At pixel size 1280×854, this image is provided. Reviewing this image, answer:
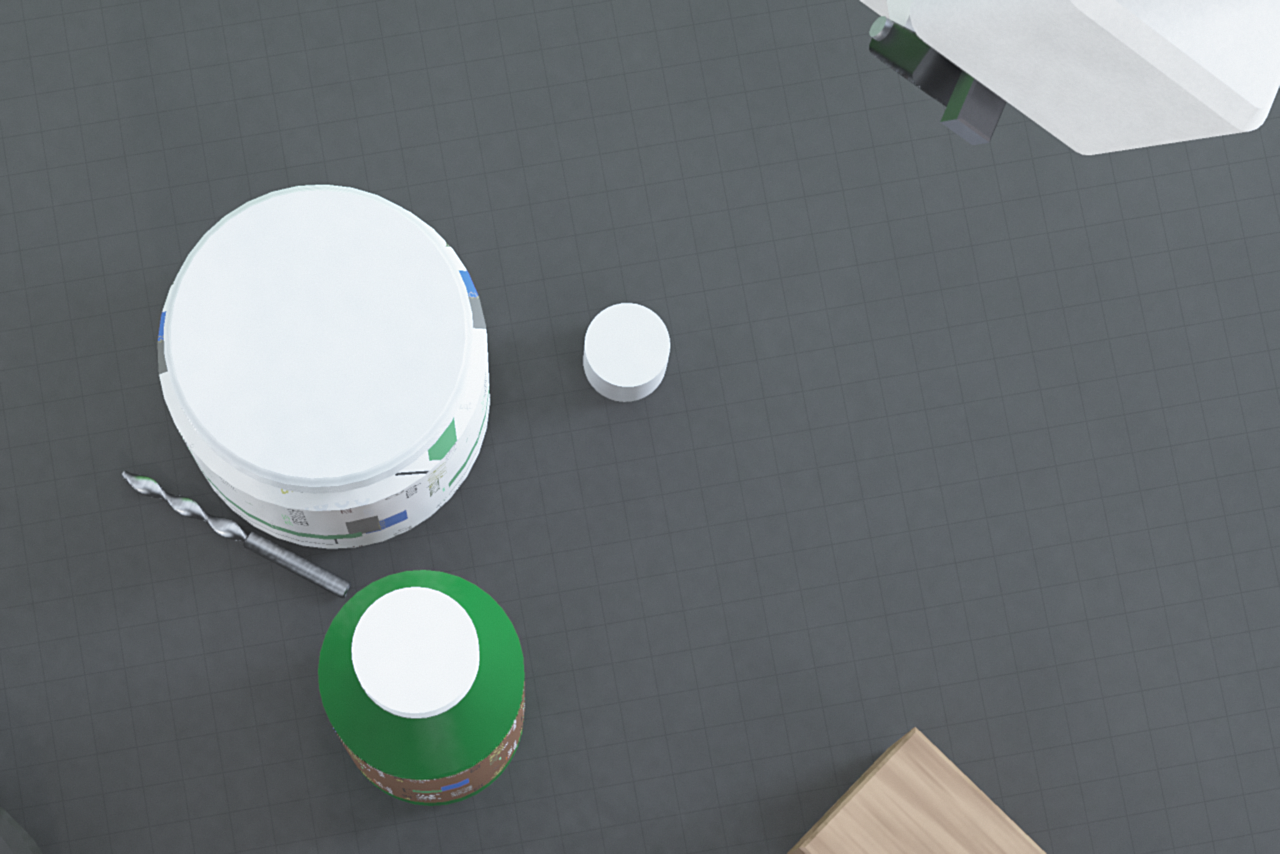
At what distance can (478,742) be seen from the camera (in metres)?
0.854

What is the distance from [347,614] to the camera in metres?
0.857

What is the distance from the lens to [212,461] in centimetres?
90.7

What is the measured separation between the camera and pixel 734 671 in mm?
981

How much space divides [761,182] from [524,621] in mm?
147

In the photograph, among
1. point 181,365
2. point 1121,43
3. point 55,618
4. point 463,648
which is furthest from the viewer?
point 55,618

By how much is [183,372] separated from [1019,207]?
263 mm

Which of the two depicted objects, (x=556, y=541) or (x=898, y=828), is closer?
(x=898, y=828)

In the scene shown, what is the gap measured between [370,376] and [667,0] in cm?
18.3

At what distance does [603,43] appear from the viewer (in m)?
1.012

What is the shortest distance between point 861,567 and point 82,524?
8.82 inches

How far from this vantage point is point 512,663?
85.7cm

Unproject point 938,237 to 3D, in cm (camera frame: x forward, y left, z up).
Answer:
(100.5, -8.8, 5.6)

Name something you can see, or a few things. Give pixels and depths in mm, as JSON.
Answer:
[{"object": "bottle", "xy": [424, 686], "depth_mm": 812}]

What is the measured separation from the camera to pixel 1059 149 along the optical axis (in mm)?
1011

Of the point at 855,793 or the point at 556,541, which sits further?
the point at 556,541

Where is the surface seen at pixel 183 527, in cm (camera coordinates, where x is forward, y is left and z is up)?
(98.2, 13.1, -2.9)

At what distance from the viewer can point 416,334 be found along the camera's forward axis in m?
0.896
